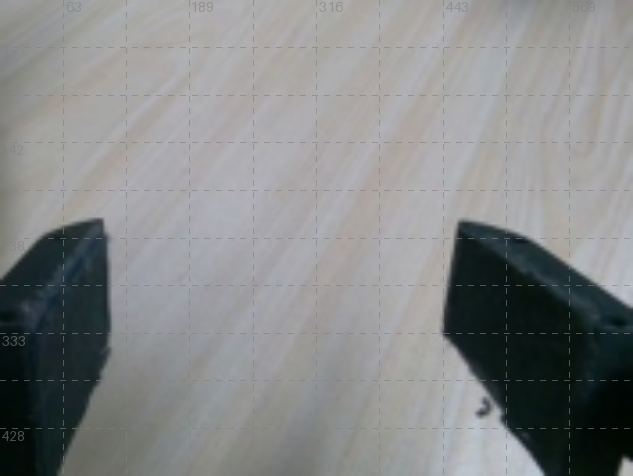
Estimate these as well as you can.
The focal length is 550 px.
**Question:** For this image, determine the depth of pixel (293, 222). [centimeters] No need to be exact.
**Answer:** 19

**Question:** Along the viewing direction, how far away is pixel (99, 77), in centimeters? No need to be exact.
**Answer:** 22

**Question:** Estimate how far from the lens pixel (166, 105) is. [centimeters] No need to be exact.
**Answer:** 22

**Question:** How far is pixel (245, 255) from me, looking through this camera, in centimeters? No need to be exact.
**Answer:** 18

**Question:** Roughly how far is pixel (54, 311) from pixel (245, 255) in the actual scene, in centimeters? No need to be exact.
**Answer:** 11

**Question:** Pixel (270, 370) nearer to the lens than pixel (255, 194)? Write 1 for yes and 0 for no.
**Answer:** 1

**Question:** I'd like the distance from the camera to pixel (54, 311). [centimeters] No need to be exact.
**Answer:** 7

